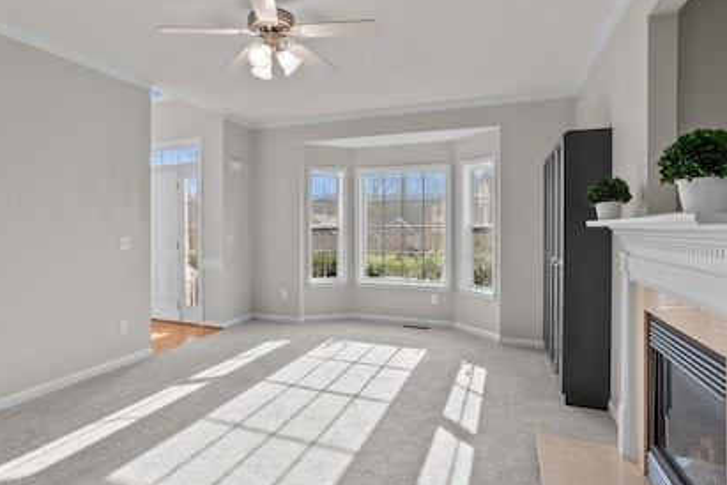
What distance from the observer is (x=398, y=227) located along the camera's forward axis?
6318 mm

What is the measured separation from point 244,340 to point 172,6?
11.2 feet

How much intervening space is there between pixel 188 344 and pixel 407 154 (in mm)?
3434

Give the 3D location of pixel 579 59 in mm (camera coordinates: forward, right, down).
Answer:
(4092, 1683, -1461)

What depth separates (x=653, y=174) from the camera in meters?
2.61

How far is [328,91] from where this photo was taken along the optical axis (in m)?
4.73

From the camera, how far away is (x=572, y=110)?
508 cm

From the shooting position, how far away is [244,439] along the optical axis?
280 cm

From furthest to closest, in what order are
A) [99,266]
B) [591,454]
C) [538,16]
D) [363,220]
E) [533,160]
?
[363,220], [533,160], [99,266], [538,16], [591,454]

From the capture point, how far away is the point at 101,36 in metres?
3.22

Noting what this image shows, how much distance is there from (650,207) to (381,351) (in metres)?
2.87

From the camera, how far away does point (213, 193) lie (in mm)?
5622

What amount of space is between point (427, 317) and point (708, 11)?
4.23 meters

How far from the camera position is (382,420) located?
10.5 ft

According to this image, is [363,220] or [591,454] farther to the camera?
[363,220]

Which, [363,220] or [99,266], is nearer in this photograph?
[99,266]

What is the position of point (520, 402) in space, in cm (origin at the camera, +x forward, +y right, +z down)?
(363, 108, 112)

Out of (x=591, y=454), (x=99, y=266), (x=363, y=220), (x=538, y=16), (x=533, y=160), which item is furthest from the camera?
(x=363, y=220)

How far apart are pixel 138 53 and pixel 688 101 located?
3.55m

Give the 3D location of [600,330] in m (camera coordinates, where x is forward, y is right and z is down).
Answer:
(3.52, 1.56, 0.58)

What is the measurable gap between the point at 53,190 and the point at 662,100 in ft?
12.6

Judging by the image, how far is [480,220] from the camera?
5822 millimetres

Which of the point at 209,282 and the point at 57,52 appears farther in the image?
the point at 209,282
